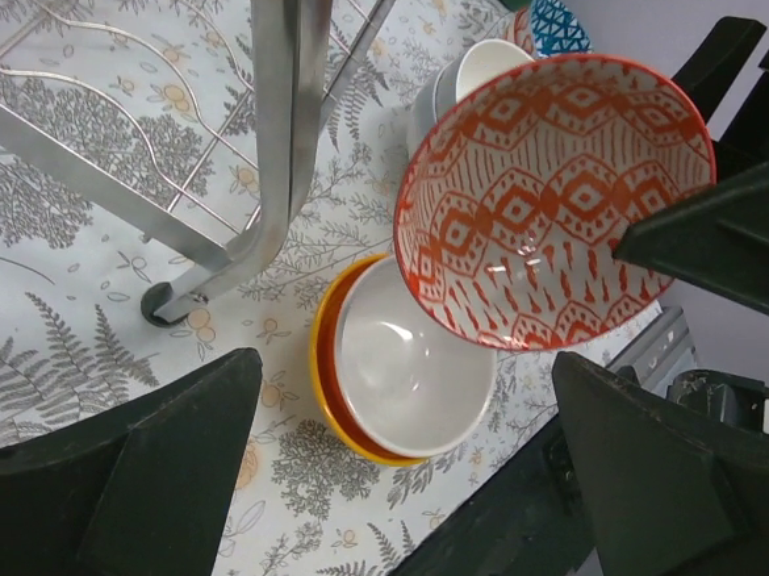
> gripper pushed 18cm where it points... still short of the white bowl at column 416, row 384?
No.
> In this picture, the patterned bowl at column 523, row 190 is left of the gripper or right?
It's right for the patterned bowl at column 523, row 190.
> Let me know the depth of the patterned bowl at column 523, row 190. Roughly is fine.
Close to 22cm.
